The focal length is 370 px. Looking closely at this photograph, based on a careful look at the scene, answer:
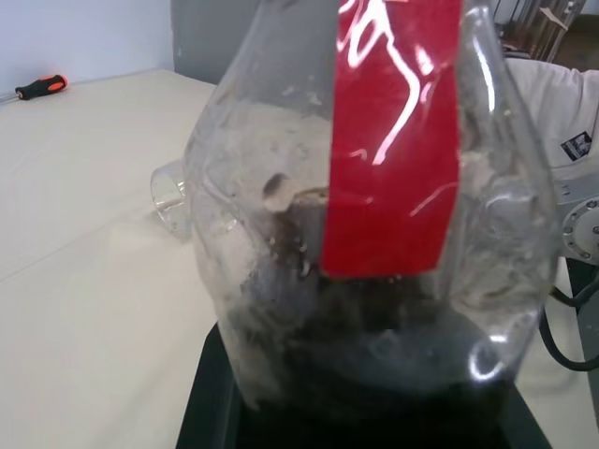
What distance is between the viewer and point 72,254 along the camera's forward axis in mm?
311

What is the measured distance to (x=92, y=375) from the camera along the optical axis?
0.733ft

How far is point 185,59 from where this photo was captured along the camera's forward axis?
2.783 ft

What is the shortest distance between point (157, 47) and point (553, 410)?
3.194 ft

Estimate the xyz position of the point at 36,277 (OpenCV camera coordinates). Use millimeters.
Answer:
(-207, 40, 286)

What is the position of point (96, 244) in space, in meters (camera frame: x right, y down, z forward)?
(-0.181, 0.016, 0.326)

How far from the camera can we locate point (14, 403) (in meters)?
0.204

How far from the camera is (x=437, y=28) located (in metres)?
0.080

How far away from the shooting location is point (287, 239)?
12.1cm

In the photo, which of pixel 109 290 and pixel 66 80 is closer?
pixel 109 290

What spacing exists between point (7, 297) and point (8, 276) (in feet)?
0.086

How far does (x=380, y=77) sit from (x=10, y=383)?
26.1 centimetres

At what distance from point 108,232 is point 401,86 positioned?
323 mm

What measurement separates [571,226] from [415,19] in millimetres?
274

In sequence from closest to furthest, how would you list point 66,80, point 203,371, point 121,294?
point 203,371 → point 121,294 → point 66,80

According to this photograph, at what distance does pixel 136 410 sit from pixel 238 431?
0.605 ft

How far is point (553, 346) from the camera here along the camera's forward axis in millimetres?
271

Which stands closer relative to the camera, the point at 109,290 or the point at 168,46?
the point at 109,290

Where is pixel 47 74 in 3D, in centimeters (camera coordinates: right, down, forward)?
(-46.4, -28.1, 66.5)

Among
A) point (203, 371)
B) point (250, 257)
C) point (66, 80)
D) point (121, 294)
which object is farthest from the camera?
point (66, 80)

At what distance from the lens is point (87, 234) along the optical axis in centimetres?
33.5

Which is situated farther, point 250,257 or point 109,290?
point 109,290

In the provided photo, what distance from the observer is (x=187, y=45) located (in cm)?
82.9
